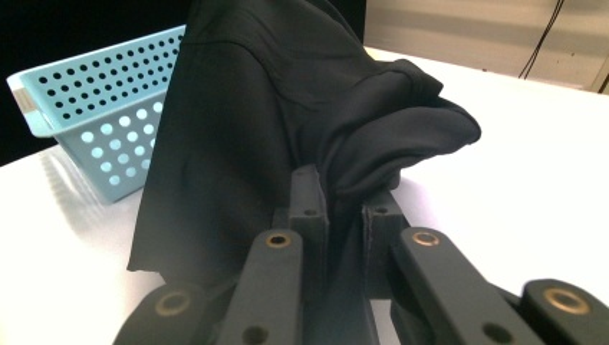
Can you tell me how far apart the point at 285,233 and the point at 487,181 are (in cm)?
25.0

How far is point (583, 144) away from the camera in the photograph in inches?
11.51

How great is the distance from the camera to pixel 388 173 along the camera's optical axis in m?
0.098

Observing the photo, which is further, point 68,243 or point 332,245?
point 68,243

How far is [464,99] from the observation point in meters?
0.376

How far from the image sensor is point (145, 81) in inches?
17.32

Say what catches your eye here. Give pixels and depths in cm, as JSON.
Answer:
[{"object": "basket", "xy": [101, 122], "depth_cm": 24.8}, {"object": "garment", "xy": [237, 144], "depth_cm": 16.7}]

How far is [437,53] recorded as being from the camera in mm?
1466

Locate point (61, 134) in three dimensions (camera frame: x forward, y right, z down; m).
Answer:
(0.234, -0.183, -0.028)

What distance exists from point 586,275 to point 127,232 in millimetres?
335

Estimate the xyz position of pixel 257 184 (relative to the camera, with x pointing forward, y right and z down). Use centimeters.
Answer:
(16.2, -2.4, 0.7)

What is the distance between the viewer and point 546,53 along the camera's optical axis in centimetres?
117.9

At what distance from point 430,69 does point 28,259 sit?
0.532 m

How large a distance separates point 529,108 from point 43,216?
510mm

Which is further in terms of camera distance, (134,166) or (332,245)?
(134,166)

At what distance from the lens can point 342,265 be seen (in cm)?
9.3

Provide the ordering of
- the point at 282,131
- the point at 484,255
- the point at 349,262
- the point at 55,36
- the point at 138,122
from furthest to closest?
the point at 55,36 > the point at 138,122 > the point at 484,255 > the point at 282,131 > the point at 349,262

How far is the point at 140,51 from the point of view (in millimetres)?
424
